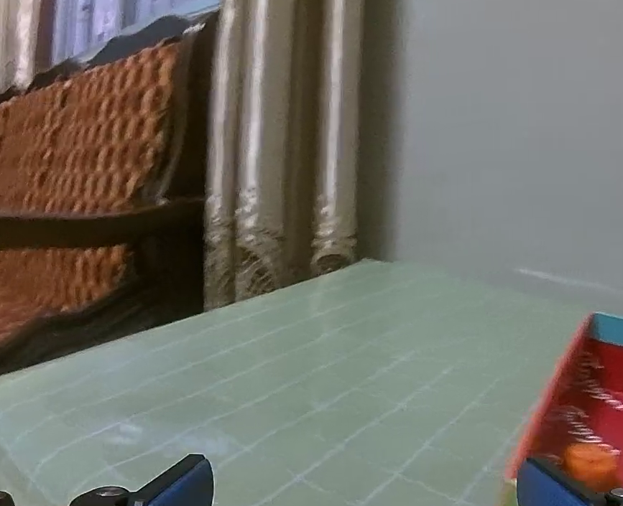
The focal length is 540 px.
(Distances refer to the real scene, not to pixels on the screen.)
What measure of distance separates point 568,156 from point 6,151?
1.44 metres

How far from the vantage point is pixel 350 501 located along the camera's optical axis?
233 millimetres

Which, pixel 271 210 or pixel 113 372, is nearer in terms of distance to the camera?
pixel 113 372

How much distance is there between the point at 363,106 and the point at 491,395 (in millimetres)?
541

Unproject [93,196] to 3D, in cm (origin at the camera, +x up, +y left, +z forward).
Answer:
(11.4, 40.0, 93.4)

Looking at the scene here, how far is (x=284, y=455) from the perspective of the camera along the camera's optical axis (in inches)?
10.66

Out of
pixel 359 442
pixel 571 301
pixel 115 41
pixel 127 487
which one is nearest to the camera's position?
pixel 127 487

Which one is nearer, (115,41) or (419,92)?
(419,92)

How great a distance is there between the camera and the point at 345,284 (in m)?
0.60

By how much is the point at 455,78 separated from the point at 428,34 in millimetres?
78

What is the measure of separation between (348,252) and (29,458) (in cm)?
55.2

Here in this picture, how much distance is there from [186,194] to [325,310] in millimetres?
406

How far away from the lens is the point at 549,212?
61.5 centimetres

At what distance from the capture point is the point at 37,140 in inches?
47.49

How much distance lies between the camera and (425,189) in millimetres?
729

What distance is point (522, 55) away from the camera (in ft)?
2.01

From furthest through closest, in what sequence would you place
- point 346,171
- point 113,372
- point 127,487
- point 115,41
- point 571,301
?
point 115,41 > point 346,171 > point 571,301 > point 113,372 > point 127,487

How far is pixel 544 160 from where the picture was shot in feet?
2.01

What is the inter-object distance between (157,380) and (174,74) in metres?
0.63

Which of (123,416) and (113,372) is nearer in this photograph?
(123,416)

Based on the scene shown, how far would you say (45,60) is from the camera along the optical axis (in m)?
1.66

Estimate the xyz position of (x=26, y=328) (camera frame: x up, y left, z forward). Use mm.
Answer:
(-94, 416, 700)

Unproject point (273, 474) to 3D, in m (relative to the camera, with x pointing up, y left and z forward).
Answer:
(-0.111, 0.021, 0.255)
